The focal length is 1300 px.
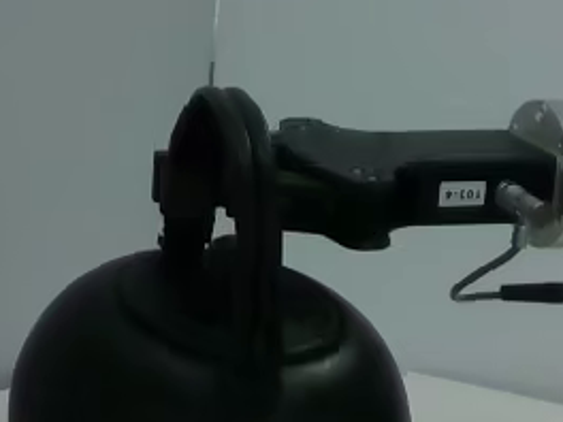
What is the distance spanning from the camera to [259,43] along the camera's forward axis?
940 millimetres

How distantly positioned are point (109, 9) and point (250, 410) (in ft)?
1.603

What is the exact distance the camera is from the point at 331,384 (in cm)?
38.5

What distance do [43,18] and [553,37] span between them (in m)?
0.333

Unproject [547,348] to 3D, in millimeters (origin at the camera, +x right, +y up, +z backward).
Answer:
(172, -89, -885)

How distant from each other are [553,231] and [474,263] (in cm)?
41.3

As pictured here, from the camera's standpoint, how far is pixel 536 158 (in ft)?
1.571

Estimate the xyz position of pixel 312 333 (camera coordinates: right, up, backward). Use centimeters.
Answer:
(0.9, -3.7, -39.4)

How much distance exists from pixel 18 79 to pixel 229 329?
0.393 metres

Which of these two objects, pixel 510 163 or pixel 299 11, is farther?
pixel 299 11

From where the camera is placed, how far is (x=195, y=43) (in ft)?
3.022

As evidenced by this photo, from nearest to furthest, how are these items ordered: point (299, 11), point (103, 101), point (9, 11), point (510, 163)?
1. point (510, 163)
2. point (9, 11)
3. point (103, 101)
4. point (299, 11)

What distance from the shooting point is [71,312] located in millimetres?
400

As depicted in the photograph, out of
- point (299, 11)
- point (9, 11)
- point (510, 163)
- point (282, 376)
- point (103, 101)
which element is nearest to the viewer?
point (282, 376)

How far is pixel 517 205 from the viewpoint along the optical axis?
47.6 cm

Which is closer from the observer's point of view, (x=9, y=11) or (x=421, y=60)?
(x=9, y=11)

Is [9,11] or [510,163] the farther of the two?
[9,11]

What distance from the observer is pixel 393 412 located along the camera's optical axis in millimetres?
402

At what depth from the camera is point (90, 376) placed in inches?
15.03

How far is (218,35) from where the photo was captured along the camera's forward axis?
0.949 m

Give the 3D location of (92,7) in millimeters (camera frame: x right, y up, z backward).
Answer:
(-117, 127, -797)

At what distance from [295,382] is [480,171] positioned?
132 millimetres

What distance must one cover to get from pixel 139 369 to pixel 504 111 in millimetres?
545
